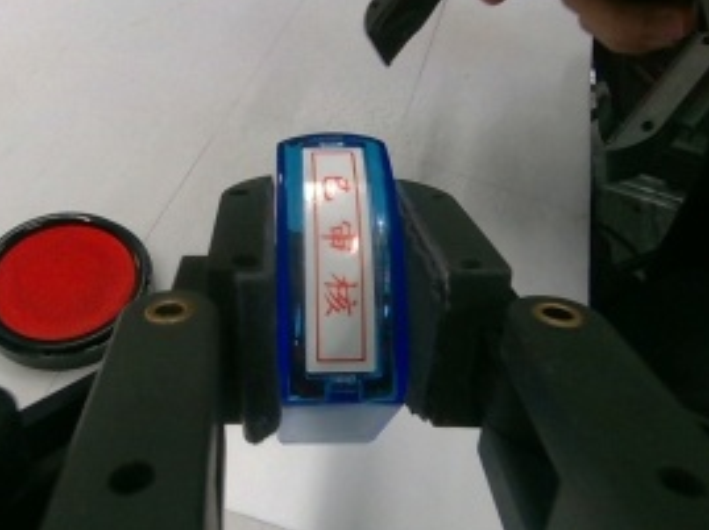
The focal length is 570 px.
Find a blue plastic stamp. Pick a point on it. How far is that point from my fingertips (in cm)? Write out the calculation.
Where the fingertips would meet: pixel (317, 257), depth ≈ 10.8 cm
Blue plastic stamp: pixel (341, 238), depth ≈ 10.1 cm
Forward = object depth - fingertip depth = 10.1 - 10.8 = -0.7 cm
Right of the fingertips ≈ 0.4 cm
Down from the fingertips ≈ -0.3 cm
Distance = sqrt(forward^2 + right^2 + down^2) = sqrt((-0.7)^2 + 0.4^2 + (-0.3)^2) = 0.9 cm
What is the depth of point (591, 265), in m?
0.279
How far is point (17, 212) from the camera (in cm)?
26.0
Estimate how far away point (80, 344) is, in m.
0.212
